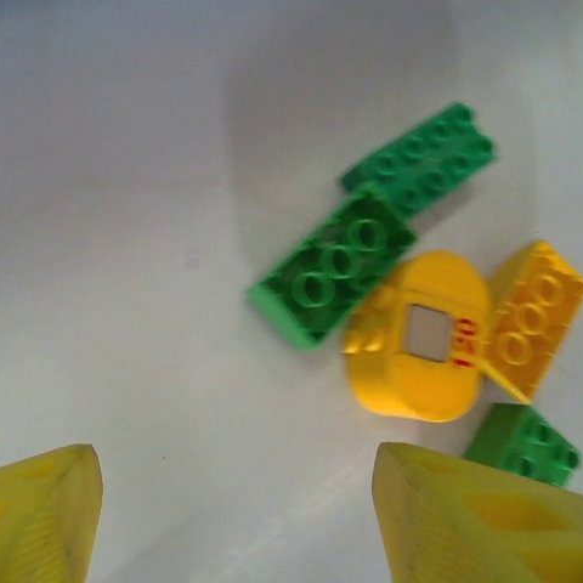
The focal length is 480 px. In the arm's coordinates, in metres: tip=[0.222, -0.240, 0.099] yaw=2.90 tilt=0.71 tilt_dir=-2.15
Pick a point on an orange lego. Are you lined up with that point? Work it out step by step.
Orange lego: pixel (537, 290)
Where the gripper would land if lowered vertically: (174, 436)
Gap right in the picture ≈ 0.149 m
Gap up in the picture ≈ 0.054 m
Picture right, in the arm's axes = (cos(yaw), sin(yaw)) = (cos(2.90), sin(2.90)) = (-0.971, 0.239)
Picture up, in the arm's axes = (-sin(yaw), cos(yaw)) = (-0.239, -0.971)
Move = gap right · picture right + gap up · picture up = 0.149 · (-0.971, 0.239) + 0.054 · (-0.239, -0.971) = (-0.158, -0.017) m
New position = tip + move = (0.222, -0.240) + (-0.158, -0.017) = (0.064, -0.257) m
Distance to move = √((-0.158)² + (-0.017)²) = 0.159 m
Lined up (within 0.02 m)? 0.159 ≥ 0.02, so no
